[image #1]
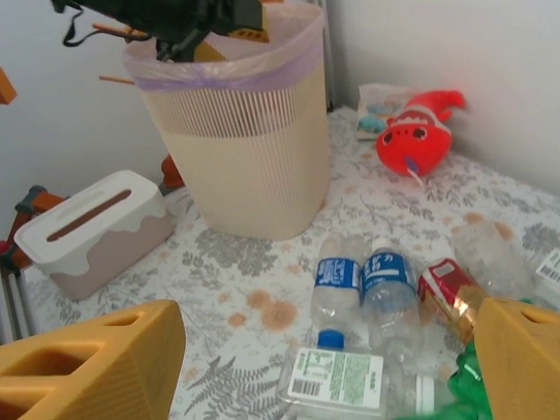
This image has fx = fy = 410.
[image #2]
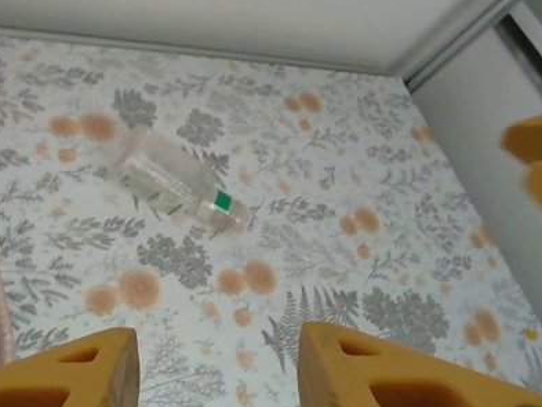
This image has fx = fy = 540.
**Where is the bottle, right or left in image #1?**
right

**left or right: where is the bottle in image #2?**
left

